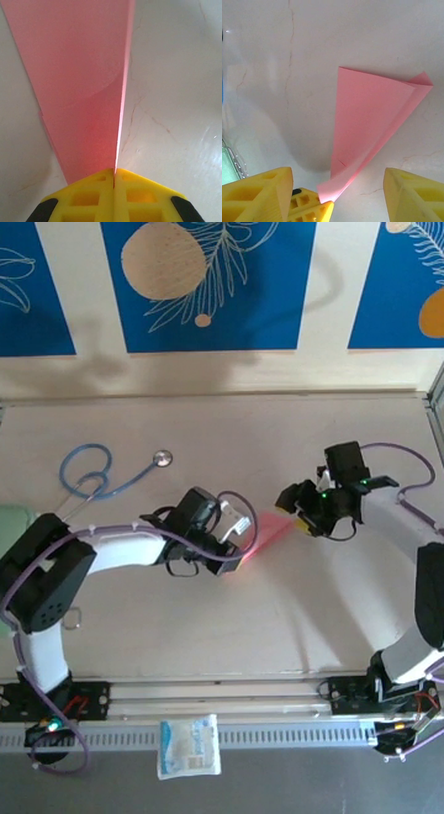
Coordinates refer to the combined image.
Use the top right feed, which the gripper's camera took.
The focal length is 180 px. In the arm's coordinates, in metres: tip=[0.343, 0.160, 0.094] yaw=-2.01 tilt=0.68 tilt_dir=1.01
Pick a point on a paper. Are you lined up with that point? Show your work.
Paper: at (369, 116)
Spot straight below the gripper: (398, 122)
Offset right in the picture: about -0.028 m
Offset up in the picture: about -0.001 m
Picture right, in the arm's axes = (cos(yaw), sin(yaw)) = (cos(-2.01), sin(-2.01)) = (-0.425, -0.905)
Picture up, in the arm's axes = (-sin(yaw), cos(yaw)) = (0.905, -0.425)
Move = offset right * picture right + offset up * picture up = -0.028 * (-0.425, -0.905) + (-0.001) * (0.905, -0.425) = (0.011, 0.026) m
Goal = tip + move = (0.343, 0.160) + (0.011, 0.026) = (0.354, 0.186) m
Distance to move = sqrt(0.011^2 + 0.026^2) = 0.028 m
Lined up (within 0.02 m)? 0.028 >= 0.02, so no
